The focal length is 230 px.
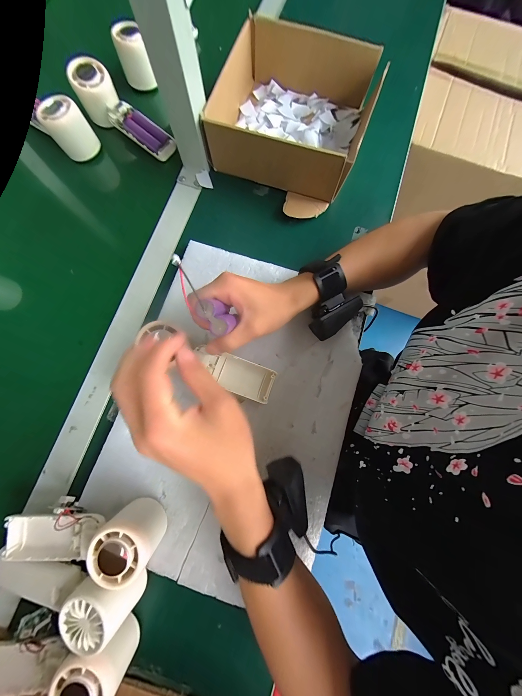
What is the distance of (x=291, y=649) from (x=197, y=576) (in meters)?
0.13

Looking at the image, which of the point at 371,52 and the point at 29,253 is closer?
the point at 371,52

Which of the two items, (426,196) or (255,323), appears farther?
(426,196)

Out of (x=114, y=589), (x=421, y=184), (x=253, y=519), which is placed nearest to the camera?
(x=253, y=519)

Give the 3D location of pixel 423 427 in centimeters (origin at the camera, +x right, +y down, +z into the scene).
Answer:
(17.5, 8.6, 24.9)

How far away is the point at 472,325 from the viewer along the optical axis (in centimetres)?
20.6

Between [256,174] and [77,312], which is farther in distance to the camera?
[77,312]

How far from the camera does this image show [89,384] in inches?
12.15

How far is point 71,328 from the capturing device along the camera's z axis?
1.417 feet

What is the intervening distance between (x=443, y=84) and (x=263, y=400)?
0.82 metres

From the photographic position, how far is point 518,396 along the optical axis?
0.573 ft

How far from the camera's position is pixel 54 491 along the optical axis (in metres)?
0.28

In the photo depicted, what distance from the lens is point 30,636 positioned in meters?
0.23

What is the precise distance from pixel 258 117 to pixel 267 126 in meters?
0.03

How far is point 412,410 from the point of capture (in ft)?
0.83

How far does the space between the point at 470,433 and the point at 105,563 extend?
14.00 inches

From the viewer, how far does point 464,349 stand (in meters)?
0.21

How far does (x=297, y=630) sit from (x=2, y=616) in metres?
0.34

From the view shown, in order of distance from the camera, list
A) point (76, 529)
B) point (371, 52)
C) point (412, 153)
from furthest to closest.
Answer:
point (412, 153)
point (371, 52)
point (76, 529)

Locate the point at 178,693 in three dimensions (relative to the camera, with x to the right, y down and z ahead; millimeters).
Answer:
(-87, 367, 246)

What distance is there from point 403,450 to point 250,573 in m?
0.20

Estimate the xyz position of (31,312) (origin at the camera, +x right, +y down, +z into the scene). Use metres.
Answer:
(-0.396, -0.061, 0.400)

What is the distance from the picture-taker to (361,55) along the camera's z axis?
0.35 m
